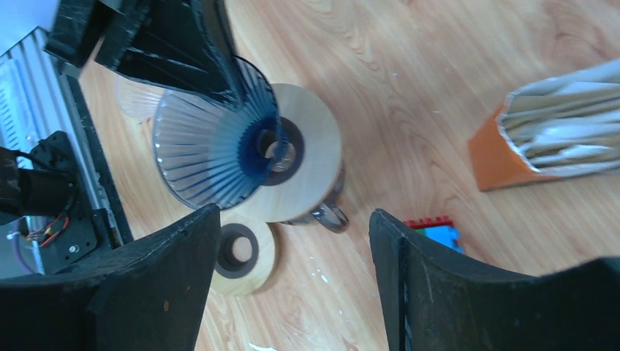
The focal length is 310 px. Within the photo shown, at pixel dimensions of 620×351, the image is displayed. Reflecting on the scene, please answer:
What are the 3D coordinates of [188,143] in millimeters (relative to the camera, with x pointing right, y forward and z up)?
(-82, 217, 21)

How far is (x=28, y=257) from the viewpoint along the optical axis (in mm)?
463

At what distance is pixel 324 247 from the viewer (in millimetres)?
351

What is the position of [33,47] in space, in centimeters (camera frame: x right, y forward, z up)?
(-47.0, 53.4, 21.6)

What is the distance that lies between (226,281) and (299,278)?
8.2 cm

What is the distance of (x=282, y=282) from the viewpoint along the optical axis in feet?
1.17

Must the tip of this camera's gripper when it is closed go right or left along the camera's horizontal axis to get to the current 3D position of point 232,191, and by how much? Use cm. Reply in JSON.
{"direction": "left", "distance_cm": 4.1}

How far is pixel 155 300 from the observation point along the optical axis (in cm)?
8.6

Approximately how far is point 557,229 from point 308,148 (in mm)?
249

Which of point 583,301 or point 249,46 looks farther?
point 249,46

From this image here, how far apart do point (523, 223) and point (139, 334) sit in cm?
33.7

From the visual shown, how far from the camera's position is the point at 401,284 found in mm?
94

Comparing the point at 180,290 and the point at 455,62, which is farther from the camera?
the point at 455,62

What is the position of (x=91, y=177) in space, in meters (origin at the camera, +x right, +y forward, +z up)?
(-0.321, 0.462, -0.005)

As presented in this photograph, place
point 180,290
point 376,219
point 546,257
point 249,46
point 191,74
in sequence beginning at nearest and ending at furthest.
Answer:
point 180,290
point 376,219
point 191,74
point 546,257
point 249,46

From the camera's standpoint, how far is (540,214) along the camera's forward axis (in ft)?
0.98

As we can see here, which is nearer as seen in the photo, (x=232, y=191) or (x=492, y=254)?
(x=232, y=191)

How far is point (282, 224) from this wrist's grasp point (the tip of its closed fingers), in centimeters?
22.4

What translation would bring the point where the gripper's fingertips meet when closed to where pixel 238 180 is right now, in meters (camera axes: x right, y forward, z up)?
(-0.040, 0.061, 0.013)

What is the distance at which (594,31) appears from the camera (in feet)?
1.01

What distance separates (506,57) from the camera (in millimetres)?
328

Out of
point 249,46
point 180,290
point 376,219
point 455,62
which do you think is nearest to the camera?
point 180,290

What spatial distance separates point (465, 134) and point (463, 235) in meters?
0.10

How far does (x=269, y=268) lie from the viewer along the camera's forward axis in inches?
13.40

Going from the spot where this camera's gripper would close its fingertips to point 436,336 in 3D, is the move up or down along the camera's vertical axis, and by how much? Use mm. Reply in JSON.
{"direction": "down", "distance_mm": 19}

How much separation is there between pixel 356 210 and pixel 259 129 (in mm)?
160

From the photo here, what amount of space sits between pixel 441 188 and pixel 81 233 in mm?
475
